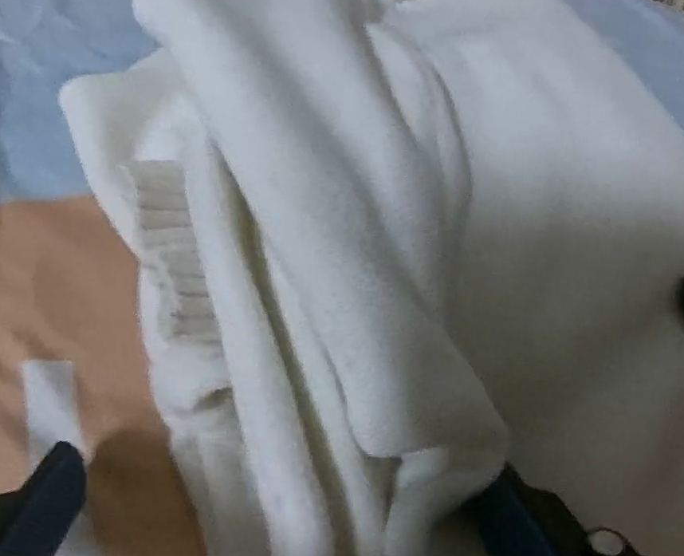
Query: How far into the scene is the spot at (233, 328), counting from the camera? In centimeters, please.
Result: About 10.2 centimeters.
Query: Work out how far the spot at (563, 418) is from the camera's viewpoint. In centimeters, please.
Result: About 11.8 centimeters.
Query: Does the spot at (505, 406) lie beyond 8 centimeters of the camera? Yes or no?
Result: Yes.
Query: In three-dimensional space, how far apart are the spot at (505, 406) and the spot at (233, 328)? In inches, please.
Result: About 2.7 inches.
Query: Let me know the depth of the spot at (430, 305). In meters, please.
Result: About 0.102 meters.
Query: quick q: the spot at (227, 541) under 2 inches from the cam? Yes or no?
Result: No.
